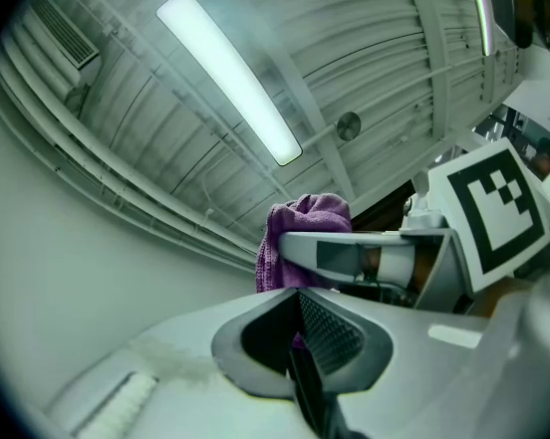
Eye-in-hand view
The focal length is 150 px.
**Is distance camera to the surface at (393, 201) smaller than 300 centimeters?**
yes

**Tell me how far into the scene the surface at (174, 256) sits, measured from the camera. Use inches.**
52.7 inches

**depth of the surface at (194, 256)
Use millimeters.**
1538 millimeters

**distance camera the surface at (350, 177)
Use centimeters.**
161.2 centimeters

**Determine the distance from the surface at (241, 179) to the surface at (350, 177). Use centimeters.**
123.0 centimeters

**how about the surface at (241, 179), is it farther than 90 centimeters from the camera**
yes

